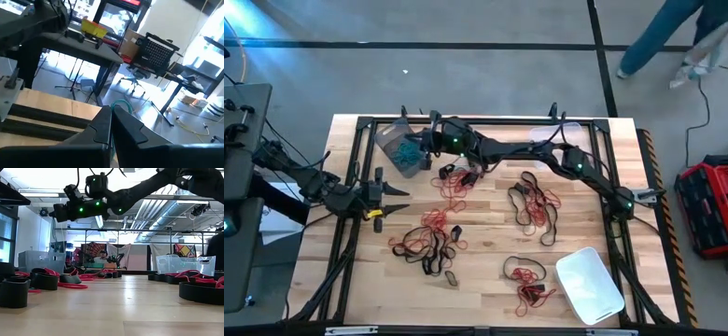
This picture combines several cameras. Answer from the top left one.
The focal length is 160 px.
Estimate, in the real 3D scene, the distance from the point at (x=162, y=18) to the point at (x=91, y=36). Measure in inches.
Looks like 107.2 inches.
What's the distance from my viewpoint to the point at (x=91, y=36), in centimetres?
88.2 centimetres, roughly.
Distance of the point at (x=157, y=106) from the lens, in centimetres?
Depth: 337.8 centimetres.
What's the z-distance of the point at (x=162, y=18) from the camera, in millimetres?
The camera is 3160 millimetres from the point at (x=162, y=18).
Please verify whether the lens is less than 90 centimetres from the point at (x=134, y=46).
no
